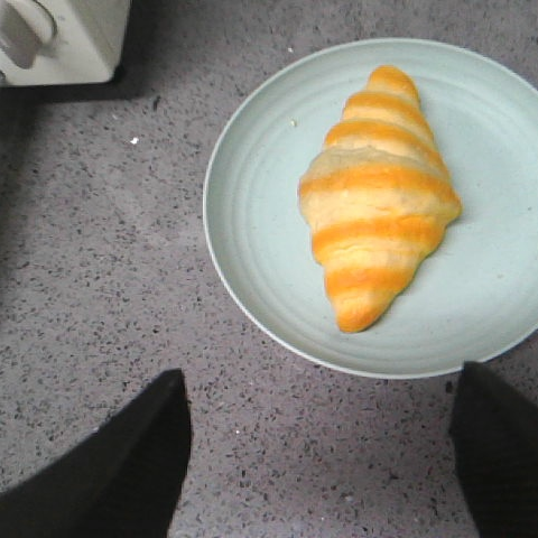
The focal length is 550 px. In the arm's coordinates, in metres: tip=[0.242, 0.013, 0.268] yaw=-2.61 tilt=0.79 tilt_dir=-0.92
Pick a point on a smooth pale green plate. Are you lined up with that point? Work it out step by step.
Smooth pale green plate: pixel (504, 266)
Where the gripper would land if it went straight down: (368, 461)
Gap right in the picture ≈ 0.079 m
Gap up in the picture ≈ 0.095 m
Picture right, in the arm's axes = (cos(yaw), sin(yaw)) = (cos(-2.61), sin(-2.61)) = (-0.862, -0.507)
Picture up, in the arm's axes = (-sin(yaw), cos(yaw)) = (0.507, -0.862)
Move = gap right × picture right + gap up × picture up = 0.079 × (-0.862, -0.507) + 0.095 × (0.507, -0.862) = (-0.020, -0.122) m
New position = tip + move = (0.242, 0.013) + (-0.020, -0.122) = (0.222, -0.109) m
Distance to move = √((-0.020)² + (-0.122)²) = 0.124 m
Lined up (within 0.02 m)? 0.124 ≥ 0.02, so no
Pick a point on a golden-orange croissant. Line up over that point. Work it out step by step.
Golden-orange croissant: pixel (380, 202)
Where the gripper would land if it went straight down: (368, 461)
Gap right in the picture ≈ 0.016 m
Gap up in the picture ≈ 0.114 m
Picture right, in the arm's axes = (cos(yaw), sin(yaw)) = (cos(-2.61), sin(-2.61)) = (-0.862, -0.507)
Picture up, in the arm's axes = (-sin(yaw), cos(yaw)) = (0.507, -0.862)
Move = gap right × picture right + gap up × picture up = 0.016 × (-0.862, -0.507) + 0.114 × (0.507, -0.862) = (0.044, -0.106) m
New position = tip + move = (0.242, 0.013) + (0.044, -0.106) = (0.286, -0.093) m
Distance to move = √(0.044² + (-0.106)²) = 0.115 m
Lined up before moving (within 0.02 m)? 0.115 ≥ 0.02, so no
